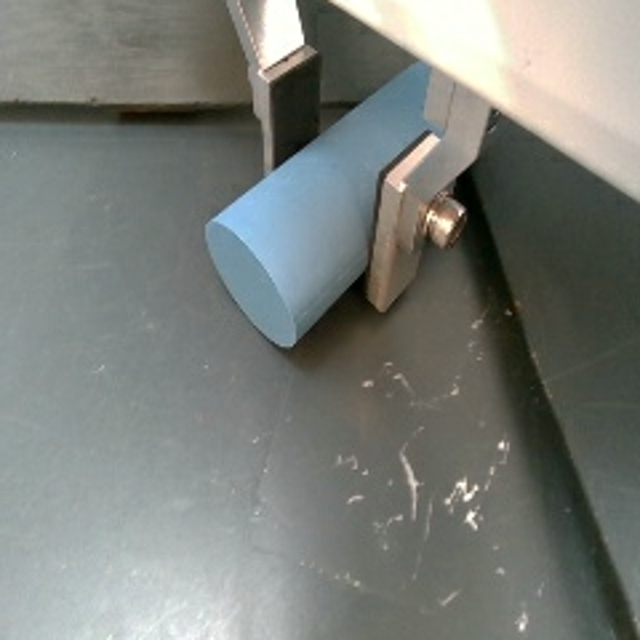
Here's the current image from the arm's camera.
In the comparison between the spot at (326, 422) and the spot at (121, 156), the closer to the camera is the spot at (326, 422).
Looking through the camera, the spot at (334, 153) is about 135 mm away.
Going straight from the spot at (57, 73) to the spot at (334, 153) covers 135 mm.
